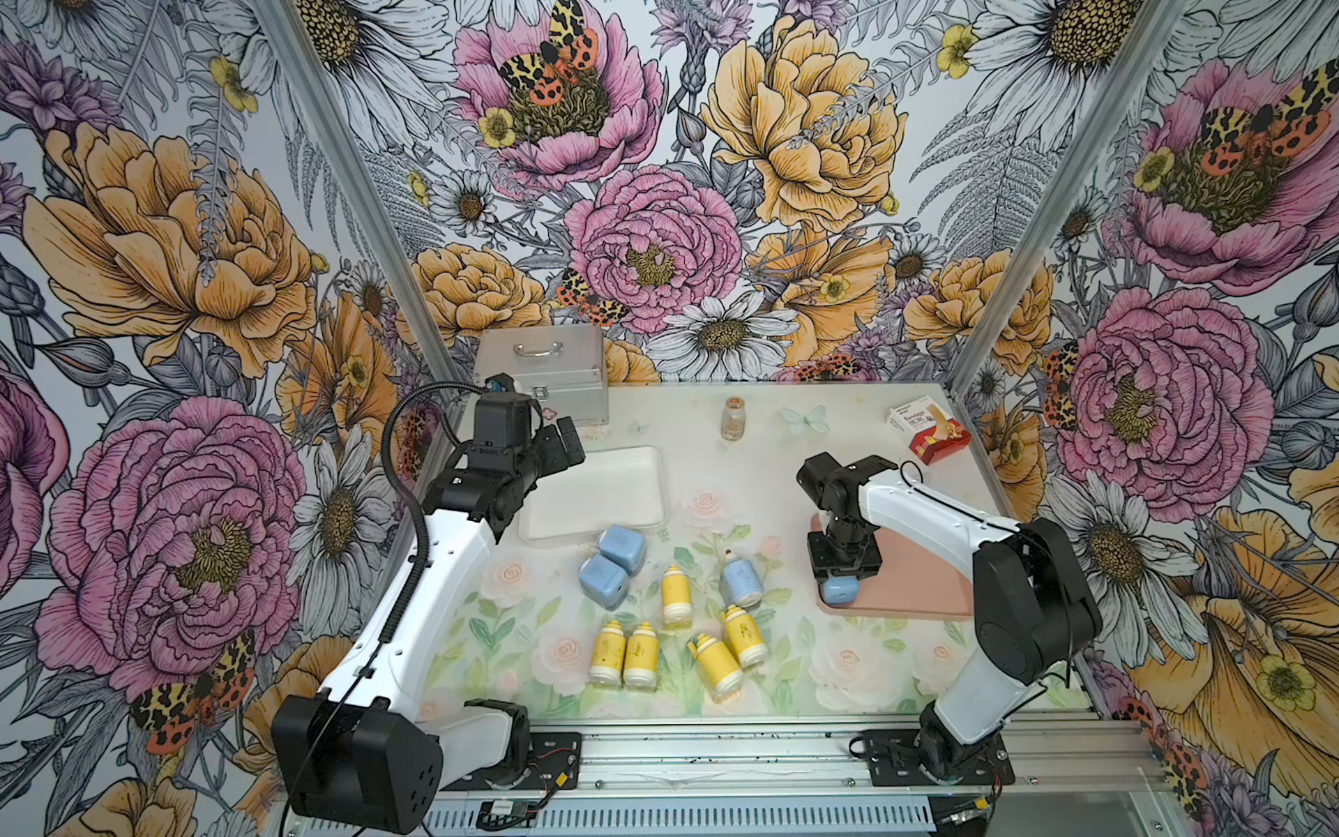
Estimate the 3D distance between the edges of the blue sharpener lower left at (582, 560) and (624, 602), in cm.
9.7
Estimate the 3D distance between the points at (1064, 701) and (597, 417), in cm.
95.4
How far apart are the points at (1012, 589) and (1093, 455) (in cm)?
55.8
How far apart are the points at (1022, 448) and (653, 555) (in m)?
0.76
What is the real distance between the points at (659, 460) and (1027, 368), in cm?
74.3
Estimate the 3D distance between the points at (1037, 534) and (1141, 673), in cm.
52.2
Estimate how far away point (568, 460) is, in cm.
71.7
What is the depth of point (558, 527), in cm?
99.4
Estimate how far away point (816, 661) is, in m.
0.85
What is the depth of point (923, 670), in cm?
84.2
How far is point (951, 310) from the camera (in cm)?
112.5
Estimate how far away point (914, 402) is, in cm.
115.0
